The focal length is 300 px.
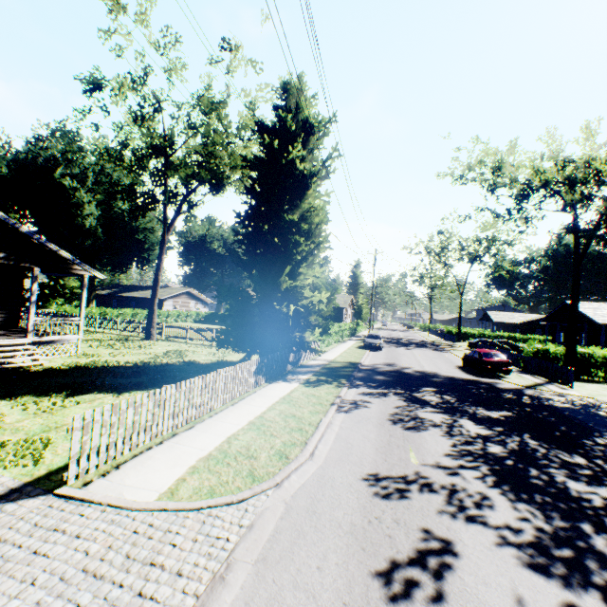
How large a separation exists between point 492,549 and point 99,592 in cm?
542

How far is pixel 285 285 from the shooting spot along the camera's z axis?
1413cm

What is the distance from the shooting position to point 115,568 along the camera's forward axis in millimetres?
3791

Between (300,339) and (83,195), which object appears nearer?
(300,339)

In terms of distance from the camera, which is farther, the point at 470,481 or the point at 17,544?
the point at 470,481

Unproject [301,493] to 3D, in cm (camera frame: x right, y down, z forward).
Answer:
(-4, 358, 571)

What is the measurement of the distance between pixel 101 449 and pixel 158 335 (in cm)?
2277

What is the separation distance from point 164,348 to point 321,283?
41.3 feet

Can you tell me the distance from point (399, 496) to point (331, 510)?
4.96 ft

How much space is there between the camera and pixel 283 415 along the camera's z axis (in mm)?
9555

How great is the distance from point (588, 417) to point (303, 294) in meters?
13.1

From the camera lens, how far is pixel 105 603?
11.0ft

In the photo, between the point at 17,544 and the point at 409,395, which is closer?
the point at 17,544

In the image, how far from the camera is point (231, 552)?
4211 millimetres

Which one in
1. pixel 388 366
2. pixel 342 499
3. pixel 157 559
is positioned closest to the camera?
pixel 157 559

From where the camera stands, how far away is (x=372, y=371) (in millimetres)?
19172

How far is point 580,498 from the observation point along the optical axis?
20.8ft

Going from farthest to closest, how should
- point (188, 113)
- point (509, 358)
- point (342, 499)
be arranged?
point (509, 358) > point (188, 113) > point (342, 499)

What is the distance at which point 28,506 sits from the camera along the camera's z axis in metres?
4.81

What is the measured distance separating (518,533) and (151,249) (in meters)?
48.2

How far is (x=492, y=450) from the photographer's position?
8375 mm

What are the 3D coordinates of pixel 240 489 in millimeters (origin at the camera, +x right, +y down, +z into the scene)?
(-1150, 3399, 5535)

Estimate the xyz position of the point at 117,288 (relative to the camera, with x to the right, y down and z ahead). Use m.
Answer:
(-35.50, -2.80, 57.81)
